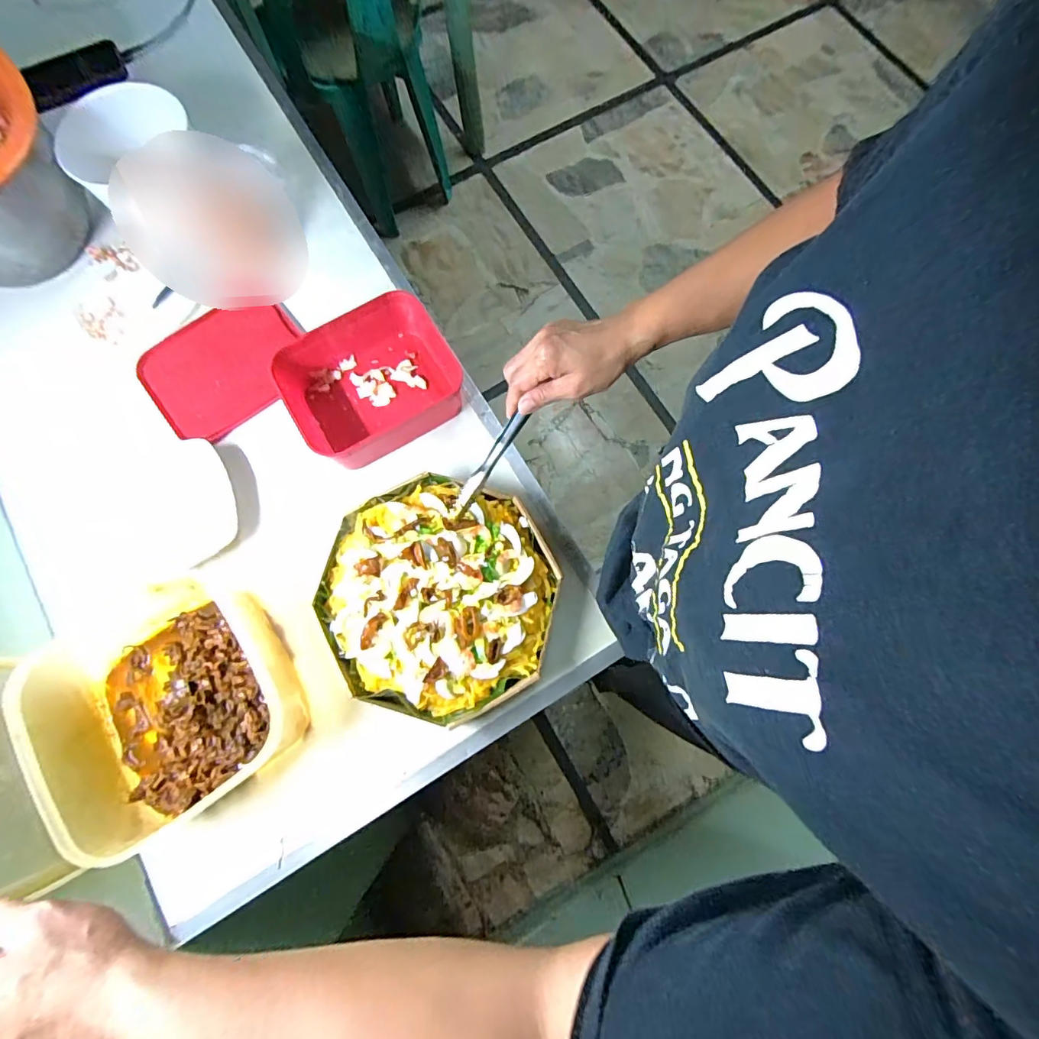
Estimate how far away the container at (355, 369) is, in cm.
59.6
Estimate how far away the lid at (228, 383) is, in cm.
63.0
